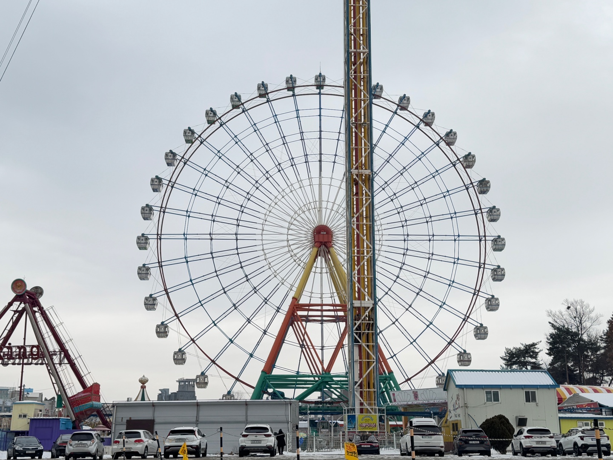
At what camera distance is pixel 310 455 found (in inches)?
1188

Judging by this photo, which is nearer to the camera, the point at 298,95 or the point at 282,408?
the point at 282,408

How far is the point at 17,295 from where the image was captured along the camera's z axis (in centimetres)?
6606

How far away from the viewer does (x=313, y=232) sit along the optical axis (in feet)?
164

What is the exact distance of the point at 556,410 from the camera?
143 ft

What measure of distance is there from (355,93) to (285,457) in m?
23.8

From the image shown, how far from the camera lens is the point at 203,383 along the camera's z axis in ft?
156

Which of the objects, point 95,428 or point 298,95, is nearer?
point 298,95

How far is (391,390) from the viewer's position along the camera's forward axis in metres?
51.4

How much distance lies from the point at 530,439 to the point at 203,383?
77.0 feet

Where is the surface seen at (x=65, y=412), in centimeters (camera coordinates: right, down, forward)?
(-2261, 1706, 6919)

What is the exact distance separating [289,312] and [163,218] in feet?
35.5

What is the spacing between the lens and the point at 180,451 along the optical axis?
2294 cm

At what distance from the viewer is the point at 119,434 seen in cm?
3731

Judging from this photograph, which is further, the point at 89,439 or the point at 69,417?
the point at 69,417

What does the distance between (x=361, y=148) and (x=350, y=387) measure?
13996 mm

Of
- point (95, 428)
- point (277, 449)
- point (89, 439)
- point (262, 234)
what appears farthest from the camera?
point (95, 428)

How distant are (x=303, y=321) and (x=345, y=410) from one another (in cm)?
970

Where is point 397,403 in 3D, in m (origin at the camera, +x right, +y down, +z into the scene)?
(7.76, 14.75, 62.75)

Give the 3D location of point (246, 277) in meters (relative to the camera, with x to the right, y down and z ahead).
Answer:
(-4.00, 3.16, 49.06)

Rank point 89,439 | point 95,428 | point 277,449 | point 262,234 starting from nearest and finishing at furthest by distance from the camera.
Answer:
point 89,439 → point 277,449 → point 262,234 → point 95,428

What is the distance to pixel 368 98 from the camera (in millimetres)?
44656

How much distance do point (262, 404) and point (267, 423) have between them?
1.16 meters
